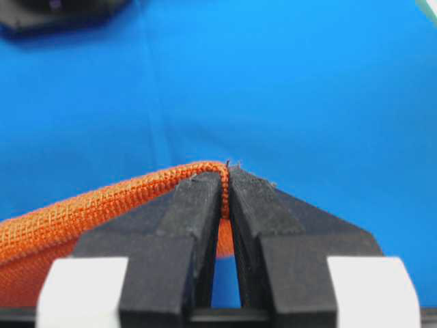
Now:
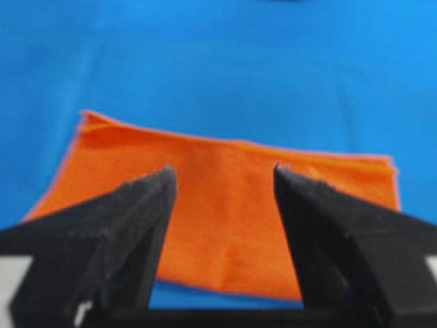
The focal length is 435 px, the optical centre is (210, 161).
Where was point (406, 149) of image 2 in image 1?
hidden
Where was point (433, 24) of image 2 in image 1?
[294, 10]
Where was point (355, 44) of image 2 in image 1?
[189, 77]
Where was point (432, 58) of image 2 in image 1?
[301, 68]
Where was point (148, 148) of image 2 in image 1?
out of view
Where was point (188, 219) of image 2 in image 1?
out of view
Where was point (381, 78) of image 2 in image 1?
[233, 128]
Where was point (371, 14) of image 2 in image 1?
[206, 19]
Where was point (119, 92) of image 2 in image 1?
out of view
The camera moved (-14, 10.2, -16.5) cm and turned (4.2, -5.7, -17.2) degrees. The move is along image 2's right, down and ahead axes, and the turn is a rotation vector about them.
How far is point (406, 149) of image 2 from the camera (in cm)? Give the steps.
Match in image 1: hidden, so can't triangulate
Depth ≈ 42.3 cm
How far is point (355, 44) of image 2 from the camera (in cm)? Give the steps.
Match in image 1: (189, 77)
Lens distortion: small
Corrected for the turn = (189, 77) rotated by (-4.2, 5.7, 17.2) degrees = (253, 113)
Parallax in x = 253 - 355 = -102 px
Pixels from centre = 253 - 210 = 43 px
Depth = (focal length * move right - pixels from centre * move ahead) / parallax = (435 * (-14) - 43 * (-16.5)) / (-102) = (-6090 - (-709.5)) / (-102) = -5380.5 / (-102) = 52.8 cm
